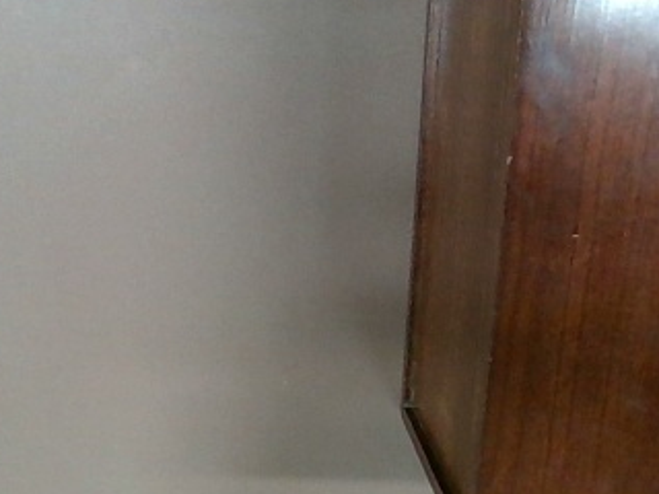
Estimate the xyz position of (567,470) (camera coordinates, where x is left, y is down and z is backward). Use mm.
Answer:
(-125, 120, -452)

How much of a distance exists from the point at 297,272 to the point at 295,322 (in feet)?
0.133

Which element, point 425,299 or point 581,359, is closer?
point 581,359

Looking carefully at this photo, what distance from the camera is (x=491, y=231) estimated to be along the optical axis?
436 millimetres

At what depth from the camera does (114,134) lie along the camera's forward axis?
1.947 feet

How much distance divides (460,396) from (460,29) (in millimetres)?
226

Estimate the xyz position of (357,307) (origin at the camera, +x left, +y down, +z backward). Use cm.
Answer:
(-2.0, 4.8, -64.2)

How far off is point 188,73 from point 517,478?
0.356 meters

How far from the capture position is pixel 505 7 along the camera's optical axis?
42.2 centimetres

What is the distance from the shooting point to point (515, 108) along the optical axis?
40.7 centimetres

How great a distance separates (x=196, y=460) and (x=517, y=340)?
0.333 metres

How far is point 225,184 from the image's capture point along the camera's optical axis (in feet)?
2.003

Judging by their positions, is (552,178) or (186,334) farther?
(186,334)

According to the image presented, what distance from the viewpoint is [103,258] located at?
0.614 m

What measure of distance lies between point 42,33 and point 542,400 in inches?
16.71

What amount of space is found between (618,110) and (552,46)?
1.79 inches

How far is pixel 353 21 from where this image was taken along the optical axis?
59.3 centimetres

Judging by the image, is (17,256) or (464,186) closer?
(464,186)

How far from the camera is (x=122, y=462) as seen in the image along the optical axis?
65.4 centimetres

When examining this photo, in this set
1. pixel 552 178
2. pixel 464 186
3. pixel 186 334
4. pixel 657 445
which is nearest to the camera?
pixel 552 178

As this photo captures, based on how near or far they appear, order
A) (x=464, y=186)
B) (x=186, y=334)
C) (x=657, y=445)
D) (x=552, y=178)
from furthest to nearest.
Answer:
(x=186, y=334)
(x=464, y=186)
(x=657, y=445)
(x=552, y=178)

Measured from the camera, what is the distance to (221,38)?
0.586 m

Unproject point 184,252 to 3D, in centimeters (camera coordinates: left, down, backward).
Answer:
(11.5, 0.4, -61.9)
